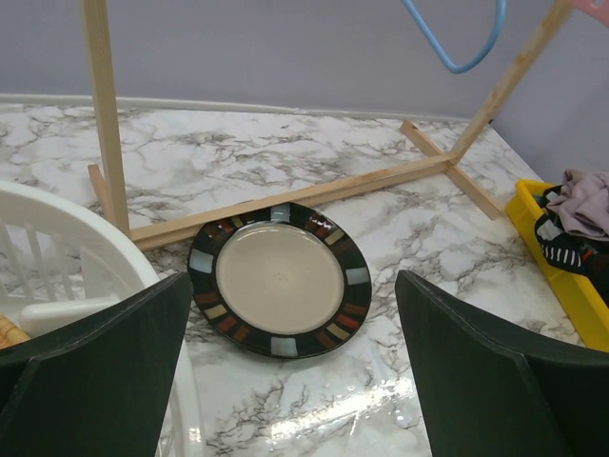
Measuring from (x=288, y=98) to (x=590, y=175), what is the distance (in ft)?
1.778

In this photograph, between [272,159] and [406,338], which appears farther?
[272,159]

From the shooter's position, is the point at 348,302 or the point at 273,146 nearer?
the point at 348,302

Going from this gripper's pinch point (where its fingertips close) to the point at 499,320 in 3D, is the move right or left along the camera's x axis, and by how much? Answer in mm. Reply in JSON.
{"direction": "right", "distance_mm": 54}

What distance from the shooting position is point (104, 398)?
87 mm

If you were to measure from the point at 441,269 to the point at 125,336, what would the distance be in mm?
523

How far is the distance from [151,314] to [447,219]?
23.73 inches

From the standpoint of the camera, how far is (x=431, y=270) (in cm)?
54.9

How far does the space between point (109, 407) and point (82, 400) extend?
0.042 ft

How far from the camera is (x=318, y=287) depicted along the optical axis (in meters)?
0.463

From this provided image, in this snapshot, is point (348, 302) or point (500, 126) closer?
point (348, 302)

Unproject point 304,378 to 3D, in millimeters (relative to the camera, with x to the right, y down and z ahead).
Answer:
(-3, 155, 396)

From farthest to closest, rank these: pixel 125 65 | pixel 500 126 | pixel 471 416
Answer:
pixel 500 126 → pixel 125 65 → pixel 471 416

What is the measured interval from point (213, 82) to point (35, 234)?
45.5cm

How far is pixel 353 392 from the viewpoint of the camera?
0.401 m

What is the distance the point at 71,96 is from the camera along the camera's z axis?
0.578 metres

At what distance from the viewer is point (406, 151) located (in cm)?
74.4

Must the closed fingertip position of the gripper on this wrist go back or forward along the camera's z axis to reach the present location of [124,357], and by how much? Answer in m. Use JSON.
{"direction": "back", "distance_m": 0.053}

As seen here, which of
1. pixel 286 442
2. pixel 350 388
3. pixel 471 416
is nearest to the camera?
pixel 471 416

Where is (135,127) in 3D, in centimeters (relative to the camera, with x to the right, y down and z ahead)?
(-26.6, -16.4, 57.4)

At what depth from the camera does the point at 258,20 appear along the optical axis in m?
0.595

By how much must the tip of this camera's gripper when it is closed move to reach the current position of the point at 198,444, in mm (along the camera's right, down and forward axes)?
(-52, 94, 48)

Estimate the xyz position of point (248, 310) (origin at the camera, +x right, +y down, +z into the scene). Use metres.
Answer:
(-0.065, 0.086, 0.415)

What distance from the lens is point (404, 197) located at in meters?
0.646

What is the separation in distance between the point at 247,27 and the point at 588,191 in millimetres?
603

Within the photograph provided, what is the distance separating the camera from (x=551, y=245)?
0.563 m

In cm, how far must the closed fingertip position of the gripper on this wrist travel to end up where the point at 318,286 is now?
31.9
